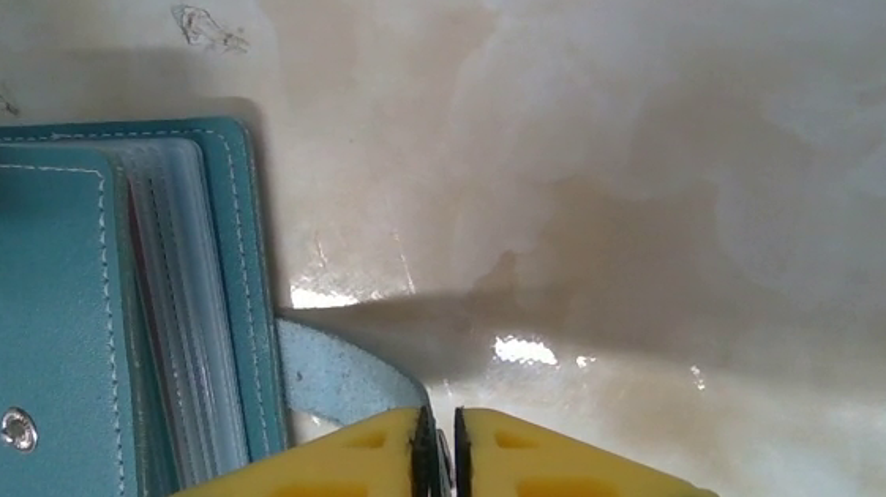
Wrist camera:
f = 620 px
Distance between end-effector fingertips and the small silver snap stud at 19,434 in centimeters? 8.1cm
